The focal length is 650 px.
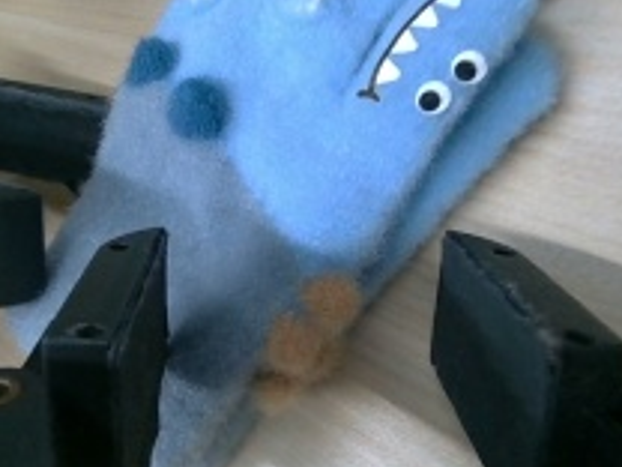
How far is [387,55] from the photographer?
0.373 feet

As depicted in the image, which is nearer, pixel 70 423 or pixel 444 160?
pixel 70 423

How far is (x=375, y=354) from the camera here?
0.120m

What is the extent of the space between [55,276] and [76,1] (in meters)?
0.117

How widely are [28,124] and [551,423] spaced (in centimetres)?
13.5

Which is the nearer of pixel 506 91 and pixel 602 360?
pixel 602 360

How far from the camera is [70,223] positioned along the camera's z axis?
135 mm

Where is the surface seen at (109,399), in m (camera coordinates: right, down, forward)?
(-0.021, 0.018, 0.067)

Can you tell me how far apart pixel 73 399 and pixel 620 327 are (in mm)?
78

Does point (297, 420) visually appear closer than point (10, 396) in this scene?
No

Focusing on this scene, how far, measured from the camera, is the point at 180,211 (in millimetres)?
127

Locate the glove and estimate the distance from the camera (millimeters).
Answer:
(339, 97), 117 millimeters

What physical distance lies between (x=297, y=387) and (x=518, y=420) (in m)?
0.049

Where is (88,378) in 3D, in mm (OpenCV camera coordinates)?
(-23, 15, 66)

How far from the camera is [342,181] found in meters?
0.113

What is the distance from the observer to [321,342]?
0.363 ft

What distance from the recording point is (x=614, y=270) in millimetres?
103

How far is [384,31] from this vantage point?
0.386ft
